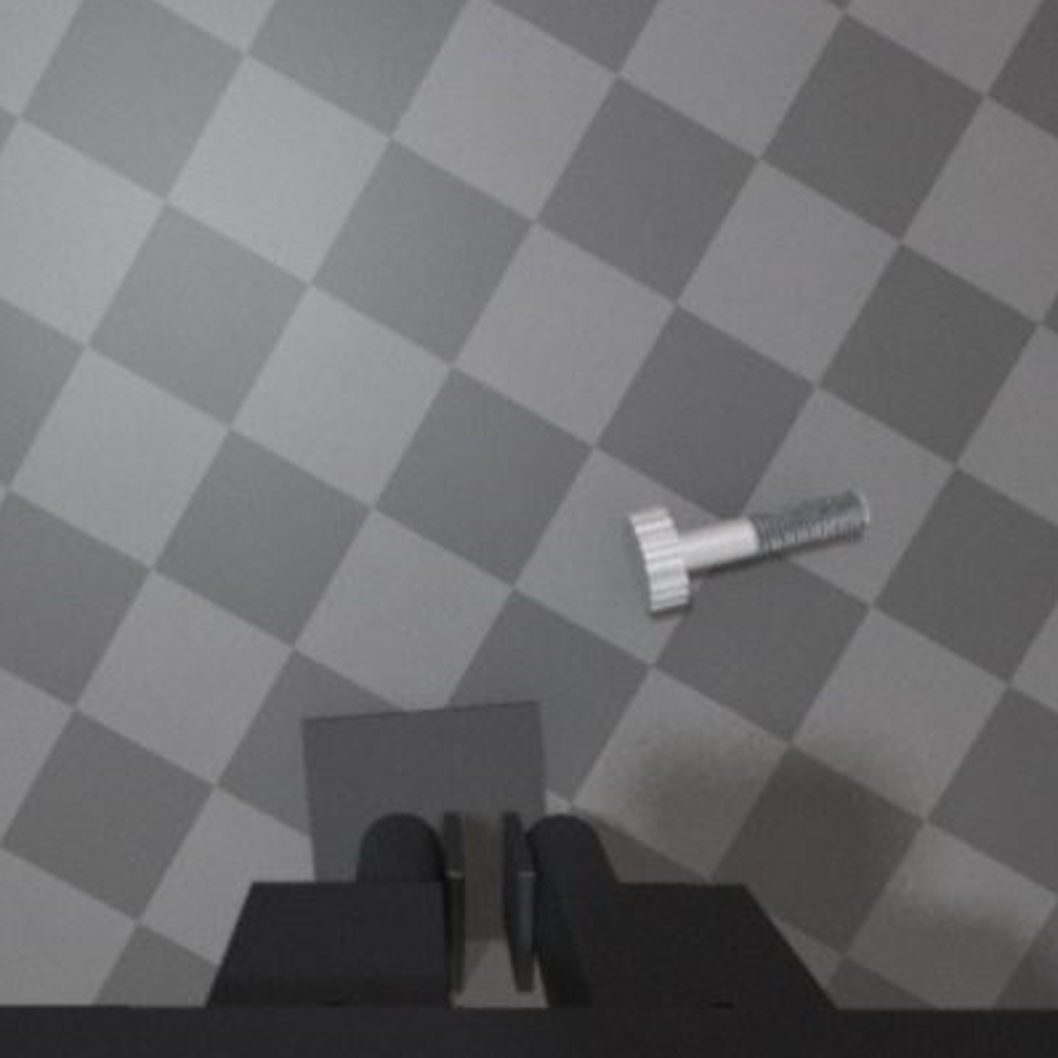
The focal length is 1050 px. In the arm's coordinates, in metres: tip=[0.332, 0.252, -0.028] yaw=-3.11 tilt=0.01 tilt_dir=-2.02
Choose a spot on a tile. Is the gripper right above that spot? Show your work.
Tile: pixel (426, 780)
Where the gripper would land: (465, 774)
Error right in the image: about -0.008 m
Error up in the image: about -0.001 m
Image right, in the arm's axes = (cos(yaw), sin(yaw)) = (cos(-3.11), sin(-3.11)) = (-1.000, -0.032)
Image up, in the arm's axes = (-sin(yaw), cos(yaw)) = (0.032, -1.000)
Move = error right * image right + error up * image up = -0.008 * (-1.000, -0.032) + (-0.001) * (0.032, -1.000) = (0.008, 0.001) m
Target = tip + move = (0.332, 0.252) + (0.008, 0.001) = (0.340, 0.253) m
Distance to move = sqrt(0.008^2 + 0.001^2) = 0.008 m
Lined up (within 0.02 m)? 0.008 < 0.02, so yes
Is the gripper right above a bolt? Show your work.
Bolt: pixel (676, 554)
Where the gripper would land: (465, 774)
Error right in the image: about 0.037 m
Error up in the image: about 0.046 m
Image right, in the arm's axes = (cos(yaw), sin(yaw)) = (cos(-3.11), sin(-3.11)) = (-1.000, -0.032)
Image up, in the arm's axes = (-sin(yaw), cos(yaw)) = (0.032, -1.000)
Move = error right * image right + error up * image up = 0.037 * (-1.000, -0.032) + 0.046 * (0.032, -1.000) = (-0.036, -0.047) m
Target = tip + move = (0.332, 0.252) + (-0.036, -0.047) = (0.296, 0.205) m
Distance to move = sqrt((-0.036)^2 + (-0.047)^2) = 0.059 m
Lined up (within 0.02 m)? 0.059 >= 0.02, so no
